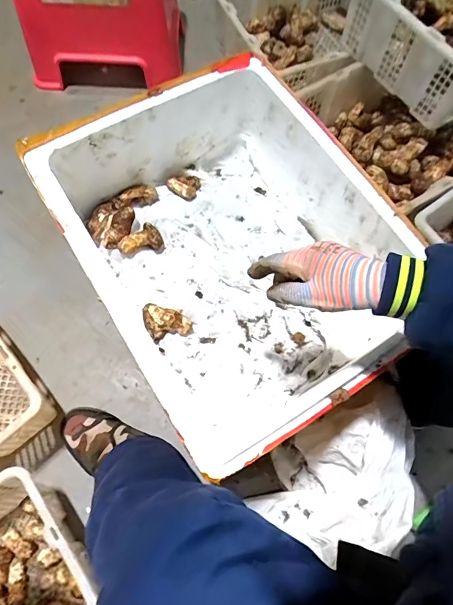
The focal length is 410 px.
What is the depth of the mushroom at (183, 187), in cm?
83.2
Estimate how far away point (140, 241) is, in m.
0.770
